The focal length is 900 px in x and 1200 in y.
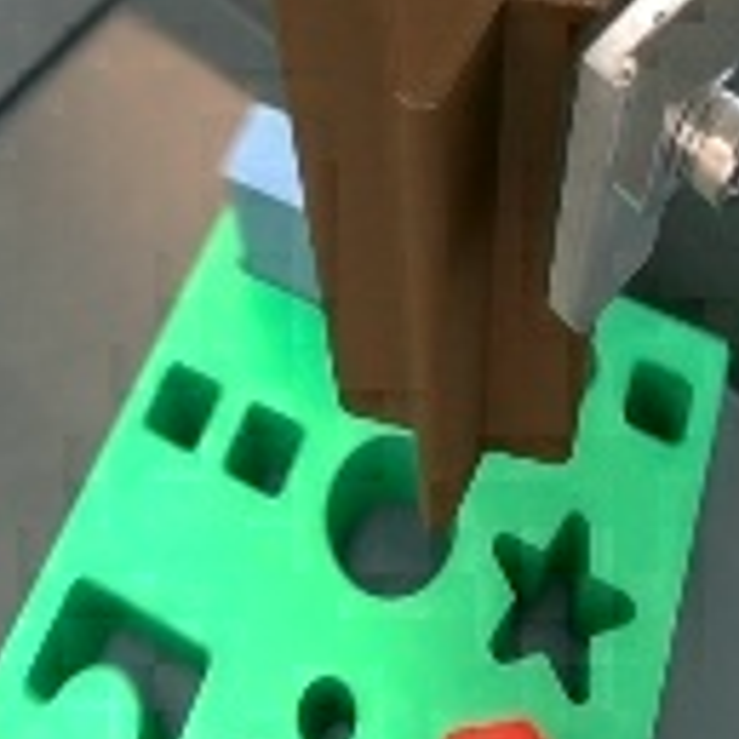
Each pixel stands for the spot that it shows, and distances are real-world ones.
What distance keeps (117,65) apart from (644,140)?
476 mm

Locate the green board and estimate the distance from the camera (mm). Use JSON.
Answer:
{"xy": [243, 570], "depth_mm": 353}

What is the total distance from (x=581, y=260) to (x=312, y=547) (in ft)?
0.81

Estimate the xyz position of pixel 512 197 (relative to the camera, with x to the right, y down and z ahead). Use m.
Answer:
(0.022, -0.020, 0.137)

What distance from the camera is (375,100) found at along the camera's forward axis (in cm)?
12.9

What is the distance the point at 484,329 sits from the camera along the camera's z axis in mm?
156

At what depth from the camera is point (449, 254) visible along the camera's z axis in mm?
129

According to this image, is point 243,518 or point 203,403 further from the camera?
point 203,403

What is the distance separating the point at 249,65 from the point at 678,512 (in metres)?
0.31

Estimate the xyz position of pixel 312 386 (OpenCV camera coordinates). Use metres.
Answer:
(-0.024, 0.005, 0.382)

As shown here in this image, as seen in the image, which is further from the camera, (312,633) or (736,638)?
(736,638)

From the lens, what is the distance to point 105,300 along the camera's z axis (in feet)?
1.53

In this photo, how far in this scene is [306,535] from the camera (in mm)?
357

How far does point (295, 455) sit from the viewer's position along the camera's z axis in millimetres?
395

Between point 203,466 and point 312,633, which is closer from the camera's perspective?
point 312,633

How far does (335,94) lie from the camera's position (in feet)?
0.43

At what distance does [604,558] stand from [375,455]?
0.10m

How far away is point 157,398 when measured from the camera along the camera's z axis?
38.9 centimetres
